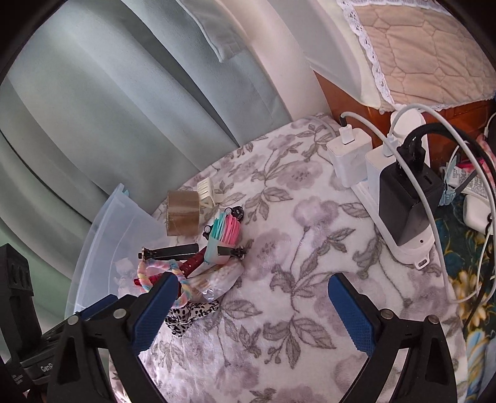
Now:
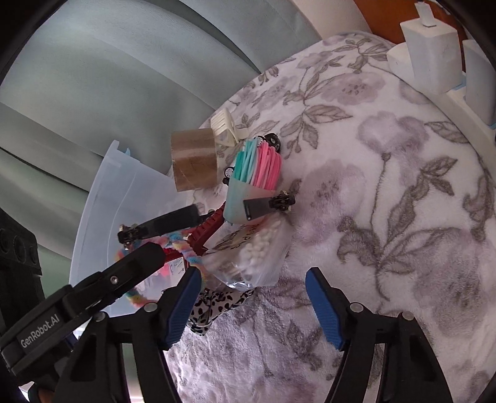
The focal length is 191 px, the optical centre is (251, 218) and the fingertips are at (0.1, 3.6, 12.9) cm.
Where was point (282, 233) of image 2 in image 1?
[237, 270]
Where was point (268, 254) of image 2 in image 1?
[225, 278]
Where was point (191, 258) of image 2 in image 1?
[183, 280]
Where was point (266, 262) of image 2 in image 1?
[224, 282]
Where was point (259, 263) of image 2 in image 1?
[220, 281]
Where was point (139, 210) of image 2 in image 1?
[134, 246]
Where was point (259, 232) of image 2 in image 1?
[222, 267]
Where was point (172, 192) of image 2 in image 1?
[159, 234]
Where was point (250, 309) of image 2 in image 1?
[215, 320]
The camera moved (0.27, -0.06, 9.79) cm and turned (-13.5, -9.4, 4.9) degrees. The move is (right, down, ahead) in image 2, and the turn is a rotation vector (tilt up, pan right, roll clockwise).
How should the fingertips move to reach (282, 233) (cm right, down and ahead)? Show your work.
Same point in image 1: (237, 270)
Lens distortion: small
With the camera's turn undone = (237, 270) rotated by (13.5, 9.4, -4.9) degrees = (271, 223)
Disparity in x = 271 − 282 = -11 px
Pixels from centre = 271 − 251 = 20 px
Depth = (focal length × move right − pixels from centre × move ahead) / disparity = (191 × 0.27 − 20 × 9.79) / (-11) = (51.57 − 195.8) / (-11) = -144.23 / (-11) = 13.1 cm
Right of the camera = (x − centre x) × depth / focal length = (282 − 251) × 13.1 / 191 = 2.1 cm
Down from the camera = (y − centre y) × depth / focal length = (233 − 218) × 13.1 / 191 = 1.0 cm
Offset = (right, down, depth) − fingertips = (2.1, 1.0, 13.1) − (0.1, 3.6, 12.9) = (2.0, -2.6, 0.2) cm
Between the fingers? no
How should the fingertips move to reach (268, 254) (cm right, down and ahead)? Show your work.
Same point in image 1: (225, 278)
Lens distortion: too large to triangulate
Depth by eye ≈ 11.8 cm
Right of the camera = (x − centre x) × depth / focal length = (268 − 251) × 11.8 / 191 = 1.1 cm
Down from the camera = (y − centre y) × depth / focal length = (254 − 218) × 11.8 / 191 = 2.2 cm
Offset = (right, down, depth) − fingertips = (1.1, 2.2, 11.8) − (0.1, 3.6, 12.9) = (1.0, -1.4, -1.1) cm
Between the fingers? maybe
